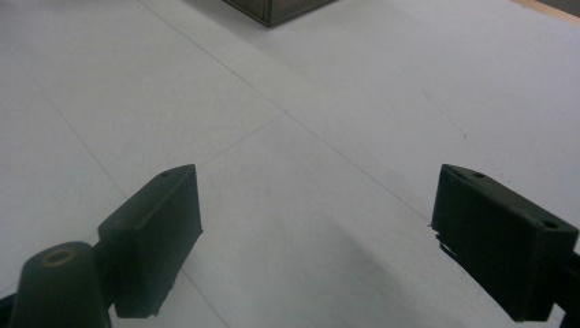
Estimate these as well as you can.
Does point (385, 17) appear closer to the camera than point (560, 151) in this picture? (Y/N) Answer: N.
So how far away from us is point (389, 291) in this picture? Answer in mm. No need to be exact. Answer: About 120 mm.
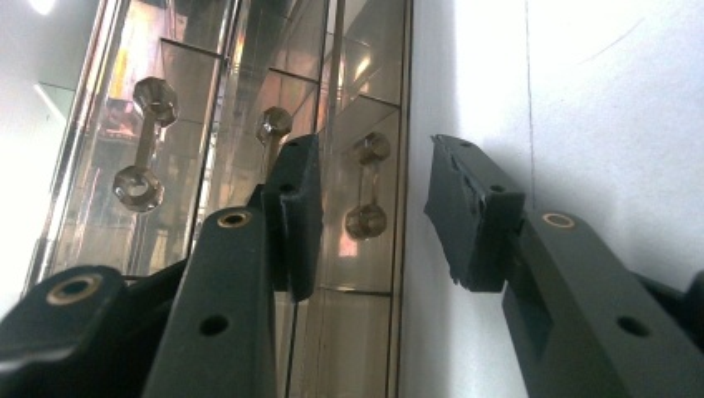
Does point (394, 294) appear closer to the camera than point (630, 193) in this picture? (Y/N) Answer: N.
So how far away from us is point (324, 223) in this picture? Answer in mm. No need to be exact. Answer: About 119 mm.
